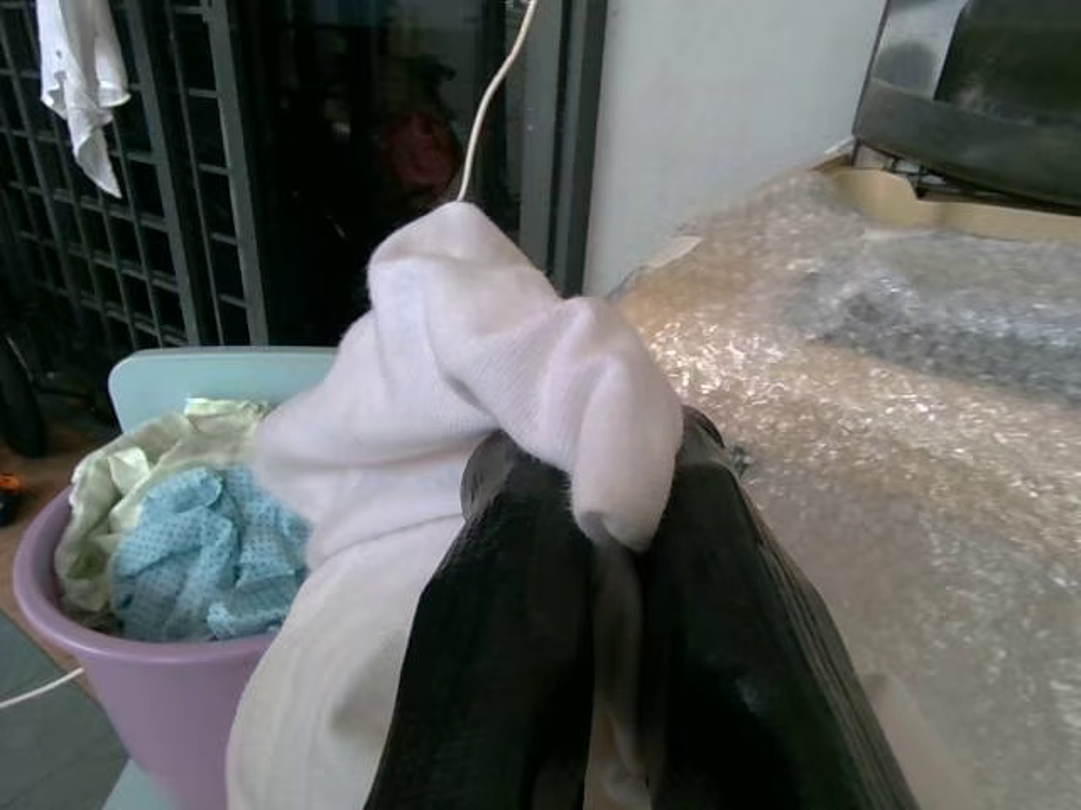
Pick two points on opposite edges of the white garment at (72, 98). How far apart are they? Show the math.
Actual size ≈ 15.3 cm
Opposite edges: (43, 101), (128, 95)
Size in pixels = √((128 − 43)² + (101 − 95)²) = 85 px
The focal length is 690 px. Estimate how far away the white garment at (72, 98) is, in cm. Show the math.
Distance from the camera = focal length × actual size ÷ size in pixels = 690 × 15.3 ÷ 85 = 124.2 cm
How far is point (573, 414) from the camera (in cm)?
6.9
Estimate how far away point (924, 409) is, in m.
0.265
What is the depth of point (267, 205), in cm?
130.1
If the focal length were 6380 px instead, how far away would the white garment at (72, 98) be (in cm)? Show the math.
Distance from the camera = focal length × actual size ÷ size in pixels = 6380 × 15.3 ÷ 85 = 1148.4 cm
